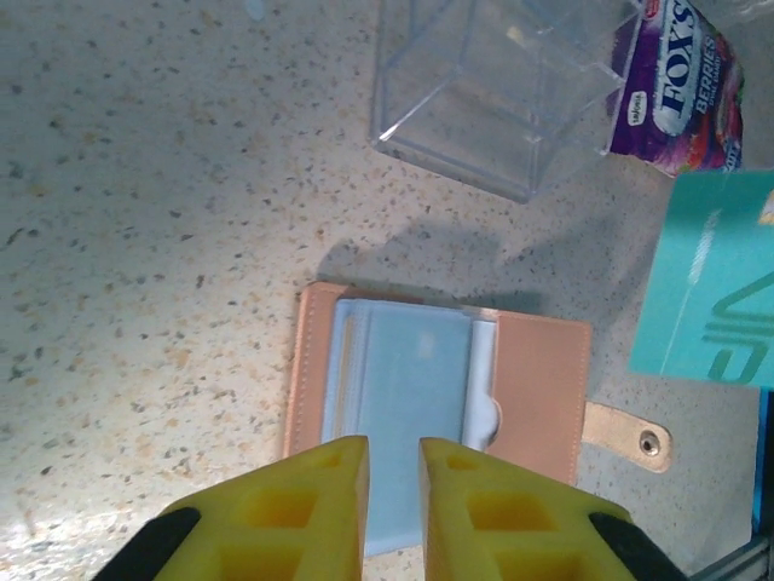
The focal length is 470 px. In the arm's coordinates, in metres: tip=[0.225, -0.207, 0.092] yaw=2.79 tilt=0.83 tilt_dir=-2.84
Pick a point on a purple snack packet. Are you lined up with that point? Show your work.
Purple snack packet: pixel (683, 79)
Where the gripper would land if lowered straight down: (231, 390)
Error right in the picture ≈ 0.288 m
Error up in the picture ≈ 0.172 m
Picture right, in the arm's axes = (cos(yaw), sin(yaw)) = (cos(2.79), sin(2.79)) = (-0.939, 0.344)
Picture up, in the arm's axes = (-sin(yaw), cos(yaw)) = (-0.344, -0.939)
Move = error right · picture right + error up · picture up = 0.288 · (-0.939, 0.344) + 0.172 · (-0.344, -0.939) = (-0.330, -0.062) m
New position = tip + move = (0.225, -0.207) + (-0.330, -0.062) = (-0.105, -0.269) m
Length of the move = √((-0.330)² + (-0.062)²) = 0.336 m
Lined up (within 0.02 m)? 0.336 ≥ 0.02, so no
